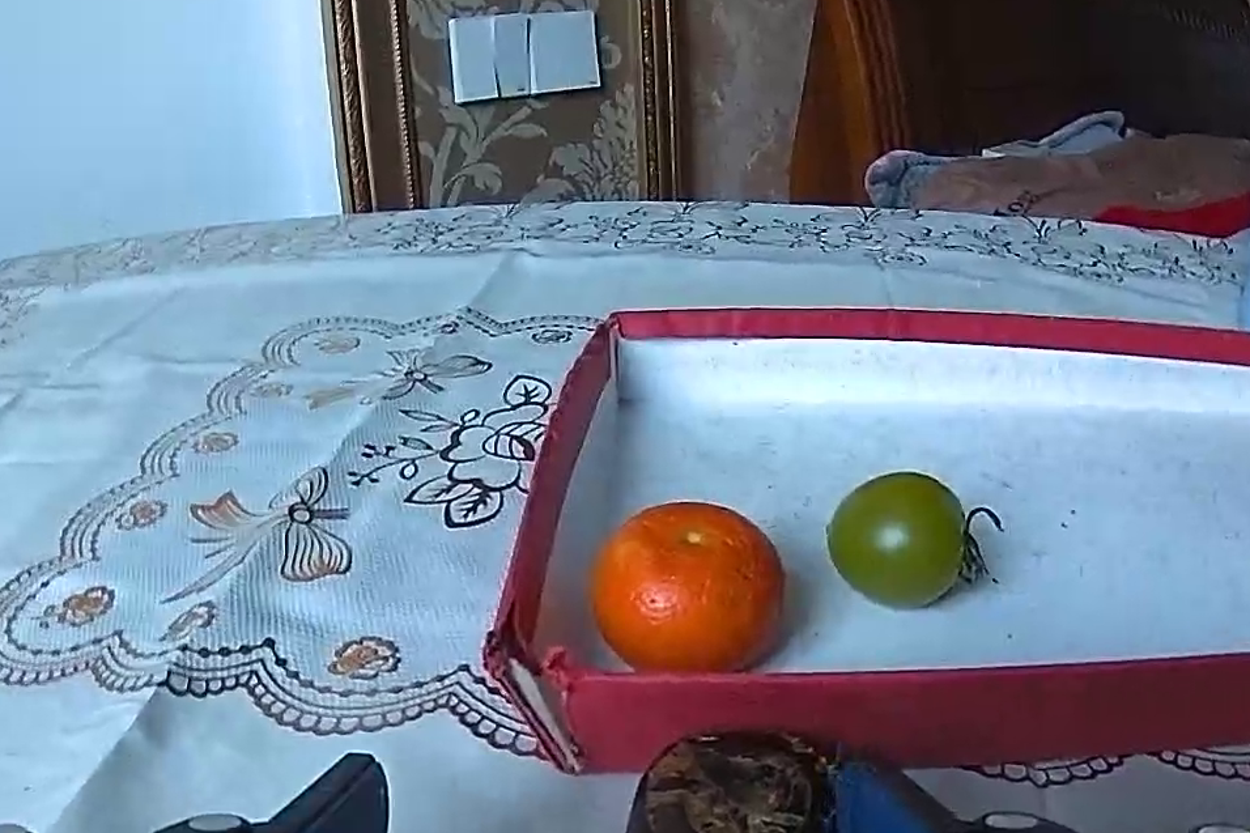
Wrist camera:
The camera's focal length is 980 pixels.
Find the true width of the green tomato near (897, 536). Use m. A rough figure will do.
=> 0.03 meters.
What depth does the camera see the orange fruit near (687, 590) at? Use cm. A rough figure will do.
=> 21 centimeters.
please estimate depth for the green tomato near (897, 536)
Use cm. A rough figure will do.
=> 23 centimeters.
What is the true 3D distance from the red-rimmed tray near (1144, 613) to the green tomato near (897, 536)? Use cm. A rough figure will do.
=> 8 centimeters.
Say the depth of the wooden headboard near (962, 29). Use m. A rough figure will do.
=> 1.24 meters.
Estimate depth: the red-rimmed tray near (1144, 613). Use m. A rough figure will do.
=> 0.24 meters.
